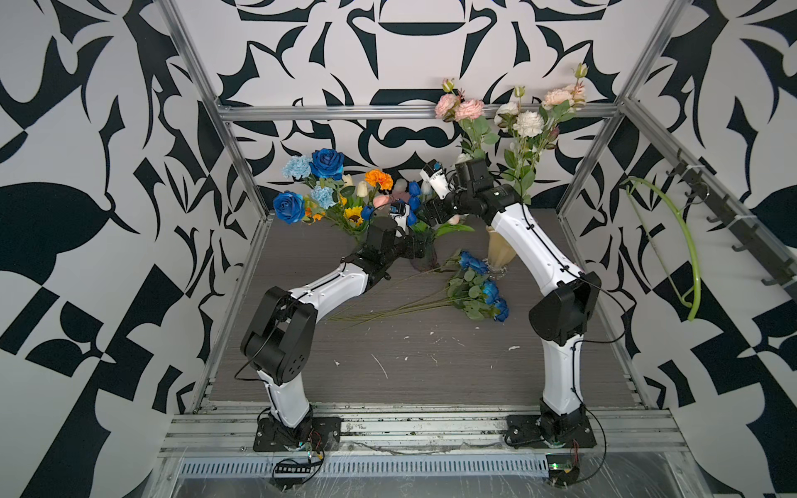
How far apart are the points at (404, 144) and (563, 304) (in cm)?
74.5
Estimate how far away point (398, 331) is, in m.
0.92
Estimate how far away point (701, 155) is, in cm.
71.3
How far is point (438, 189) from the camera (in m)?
0.77
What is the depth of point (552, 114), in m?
0.82
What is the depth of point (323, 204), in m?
0.73
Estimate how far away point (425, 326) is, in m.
0.94
